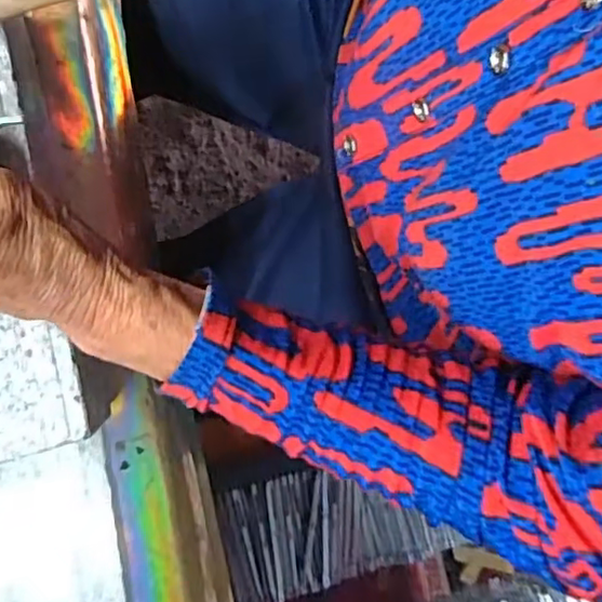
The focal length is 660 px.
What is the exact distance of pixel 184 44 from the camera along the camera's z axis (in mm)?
459

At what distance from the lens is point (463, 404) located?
0.968 ft

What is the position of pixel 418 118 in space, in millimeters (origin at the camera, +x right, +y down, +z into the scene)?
(55, -90, 312)

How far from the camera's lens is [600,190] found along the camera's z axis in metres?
0.22

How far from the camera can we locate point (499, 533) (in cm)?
29.4

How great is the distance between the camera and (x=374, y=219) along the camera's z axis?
379 mm

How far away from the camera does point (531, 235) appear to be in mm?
248

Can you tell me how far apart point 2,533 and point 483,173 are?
30.7 cm

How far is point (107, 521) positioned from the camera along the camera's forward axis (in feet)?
1.24

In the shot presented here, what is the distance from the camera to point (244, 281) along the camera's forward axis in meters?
0.48

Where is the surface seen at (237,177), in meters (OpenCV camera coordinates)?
(-0.094, -0.182, 0.924)

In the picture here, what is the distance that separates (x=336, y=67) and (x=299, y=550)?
1.336 feet

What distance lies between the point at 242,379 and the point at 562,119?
0.15 meters

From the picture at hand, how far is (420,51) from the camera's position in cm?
29.5

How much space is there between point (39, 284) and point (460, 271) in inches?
6.91

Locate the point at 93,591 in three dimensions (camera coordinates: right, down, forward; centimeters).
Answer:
(-11.2, 14.4, 37.8)

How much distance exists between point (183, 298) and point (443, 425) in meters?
0.12
